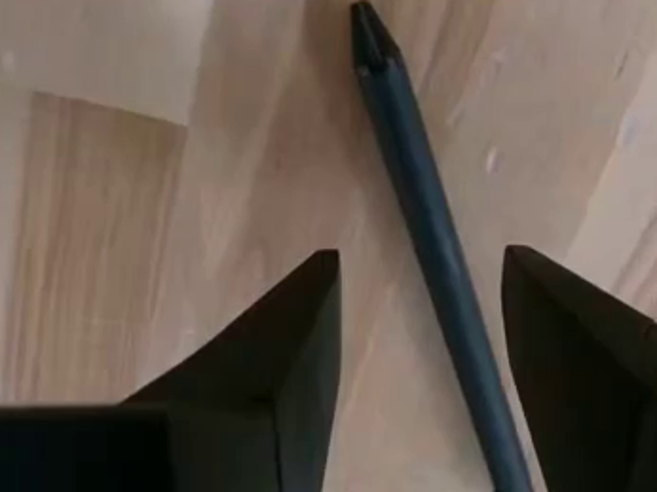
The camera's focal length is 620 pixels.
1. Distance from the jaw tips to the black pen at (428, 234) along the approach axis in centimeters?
2.2
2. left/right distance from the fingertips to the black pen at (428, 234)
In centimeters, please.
right 0.4
